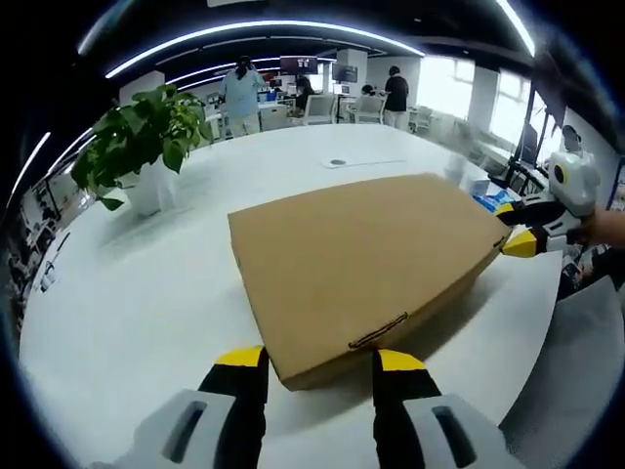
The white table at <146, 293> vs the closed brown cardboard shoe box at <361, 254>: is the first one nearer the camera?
No.
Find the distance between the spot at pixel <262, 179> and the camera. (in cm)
Estimated at 44.0 cm.
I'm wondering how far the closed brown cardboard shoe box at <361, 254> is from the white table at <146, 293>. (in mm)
Approximately 299 mm.
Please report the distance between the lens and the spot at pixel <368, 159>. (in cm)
About 53.9 cm.
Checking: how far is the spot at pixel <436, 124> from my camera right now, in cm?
It's about 330.2 cm away.
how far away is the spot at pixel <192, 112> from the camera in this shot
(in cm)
Around 30.9 cm.
